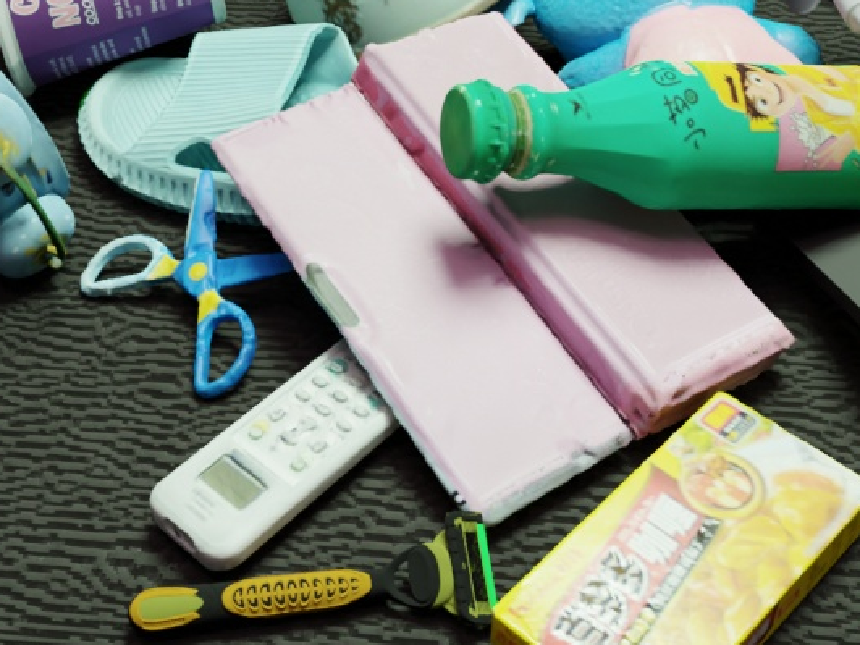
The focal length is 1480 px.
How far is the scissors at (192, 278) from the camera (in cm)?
71.3
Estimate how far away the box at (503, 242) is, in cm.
68.2
